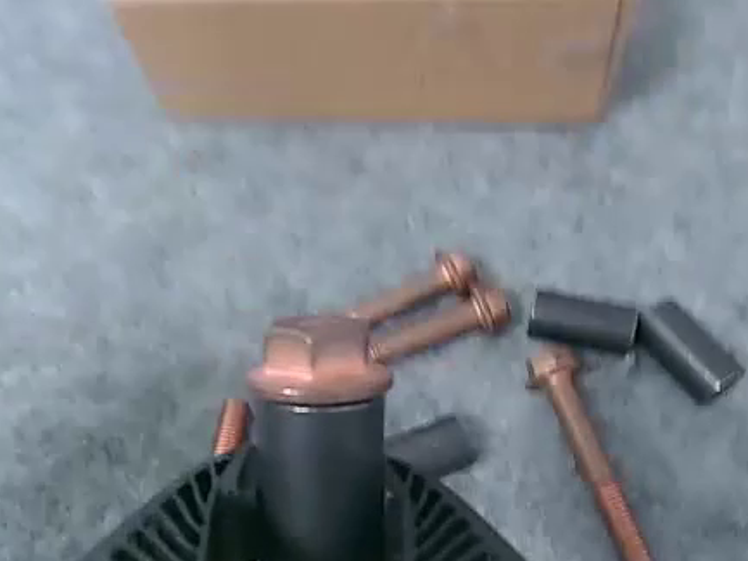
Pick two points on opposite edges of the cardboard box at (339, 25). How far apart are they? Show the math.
Actual size ≈ 18.7 cm
Endpoints: (121, 25), (629, 25)
Size in pixels = 629 - 121 = 508 px
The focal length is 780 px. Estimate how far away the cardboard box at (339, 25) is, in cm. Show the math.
Distance = focal length × actual size / size in pixels = 780 × 18.7 / 508 = 28.7 cm
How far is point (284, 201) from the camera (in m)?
0.319
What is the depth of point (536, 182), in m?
0.307
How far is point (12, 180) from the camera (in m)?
0.344
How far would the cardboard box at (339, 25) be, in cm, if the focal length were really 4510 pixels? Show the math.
Distance = focal length × actual size / size in pixels = 4510 × 18.7 / 508 = 166.0 cm
